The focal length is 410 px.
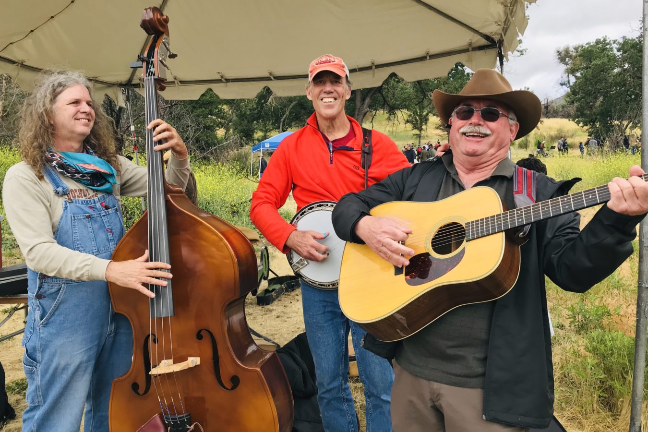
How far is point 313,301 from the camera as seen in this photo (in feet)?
7.56

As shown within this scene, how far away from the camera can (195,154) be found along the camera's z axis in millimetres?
16297

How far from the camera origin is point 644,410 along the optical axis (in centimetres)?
270

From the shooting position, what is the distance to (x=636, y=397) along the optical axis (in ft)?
7.26

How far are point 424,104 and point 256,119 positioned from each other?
10.4 m

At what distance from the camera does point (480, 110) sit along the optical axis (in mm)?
1749

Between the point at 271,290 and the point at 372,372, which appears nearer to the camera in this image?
the point at 372,372

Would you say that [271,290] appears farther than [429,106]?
No

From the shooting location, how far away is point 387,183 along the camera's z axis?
6.60ft

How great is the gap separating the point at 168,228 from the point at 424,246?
3.98 ft

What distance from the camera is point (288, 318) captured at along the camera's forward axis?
17.8ft

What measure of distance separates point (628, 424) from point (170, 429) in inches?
114

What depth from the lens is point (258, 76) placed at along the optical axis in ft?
15.6

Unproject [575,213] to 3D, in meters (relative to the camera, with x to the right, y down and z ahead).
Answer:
(0.94, -0.01, 1.53)

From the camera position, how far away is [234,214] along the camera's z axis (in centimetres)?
999

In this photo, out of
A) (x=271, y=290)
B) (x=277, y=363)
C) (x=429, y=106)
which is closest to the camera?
(x=277, y=363)

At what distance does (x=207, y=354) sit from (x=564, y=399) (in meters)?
2.81

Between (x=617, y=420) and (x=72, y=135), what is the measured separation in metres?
3.85

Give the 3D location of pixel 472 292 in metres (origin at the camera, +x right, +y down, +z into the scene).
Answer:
(0.53, 0.27, 1.47)

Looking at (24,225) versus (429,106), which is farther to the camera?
(429,106)

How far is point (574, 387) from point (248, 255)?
9.34ft

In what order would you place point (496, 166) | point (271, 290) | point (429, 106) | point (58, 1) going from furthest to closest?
point (429, 106) > point (271, 290) > point (58, 1) > point (496, 166)

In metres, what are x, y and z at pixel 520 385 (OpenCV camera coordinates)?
(0.69, 0.60, 1.45)
